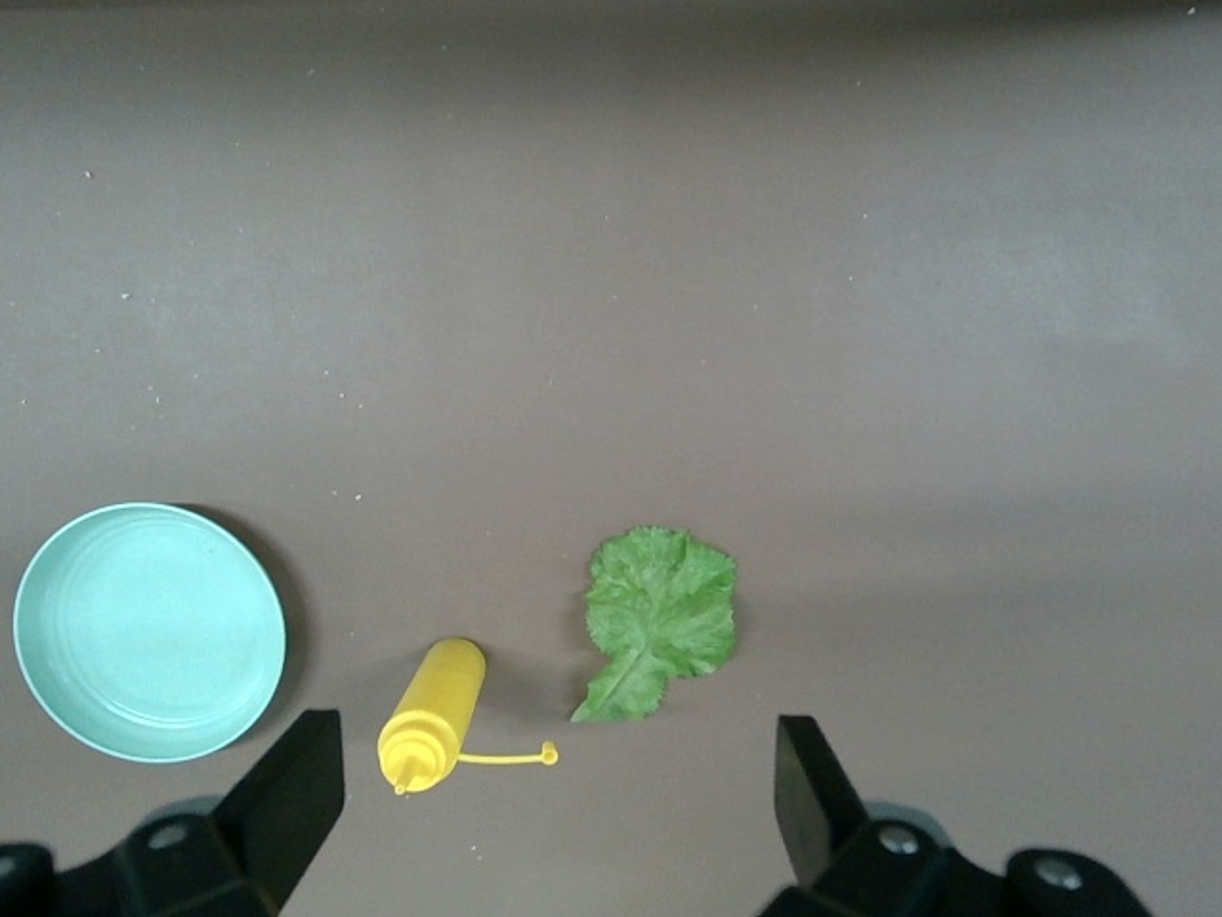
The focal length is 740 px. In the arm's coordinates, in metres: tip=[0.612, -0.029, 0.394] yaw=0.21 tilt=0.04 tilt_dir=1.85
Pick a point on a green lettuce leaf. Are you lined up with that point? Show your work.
Green lettuce leaf: at (659, 616)
Spot straight below the gripper: (598, 499)
Offset right in the image ≈ 0.045 m
Offset up in the image ≈ -0.087 m
Image right, in the arm's axes = (cos(yaw), sin(yaw)) = (cos(0.21), sin(0.21)) = (0.978, 0.208)
Image up, in the arm's axes = (-sin(yaw), cos(yaw)) = (-0.208, 0.978)
Move = offset right × image right + offset up × image up = 0.045 × (0.978, 0.208) + (-0.087) × (-0.208, 0.978) = (0.062, -0.076) m
Target = tip + move = (0.612, -0.029) + (0.062, -0.076) = (0.674, -0.105) m
Distance to move = √(0.062² + (-0.076)²) = 0.098 m
Lined up (within 0.02 m)? 0.098 ≥ 0.02, so no
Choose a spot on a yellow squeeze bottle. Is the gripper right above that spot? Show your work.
Yellow squeeze bottle: at (422, 736)
Spot straight below the gripper: (598, 499)
Offset right in the image ≈ -0.101 m
Offset up in the image ≈ -0.117 m
Image right, in the arm's axes = (cos(yaw), sin(yaw)) = (cos(0.21), sin(0.21)) = (0.978, 0.208)
Image up, in the arm's axes = (-sin(yaw), cos(yaw)) = (-0.208, 0.978)
Move = offset right × image right + offset up × image up = -0.101 × (0.978, 0.208) + (-0.117) × (-0.208, 0.978) = (-0.074, -0.135) m
Target = tip + move = (0.612, -0.029) + (-0.074, -0.135) = (0.538, -0.164) m
Distance to move = √((-0.074)² + (-0.135)²) = 0.154 m
Lined up (within 0.02 m)? 0.154 ≥ 0.02, so no
